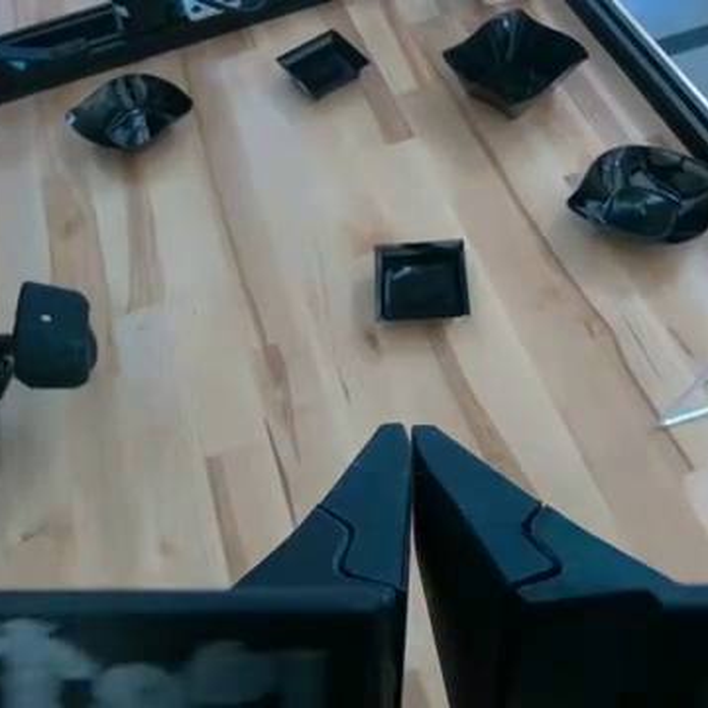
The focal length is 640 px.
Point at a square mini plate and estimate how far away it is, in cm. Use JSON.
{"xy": [423, 274], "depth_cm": 44.4}
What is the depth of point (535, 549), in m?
0.065
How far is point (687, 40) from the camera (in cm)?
174.3
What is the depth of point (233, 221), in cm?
49.8
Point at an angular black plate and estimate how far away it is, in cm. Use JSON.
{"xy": [321, 61], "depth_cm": 55.6}
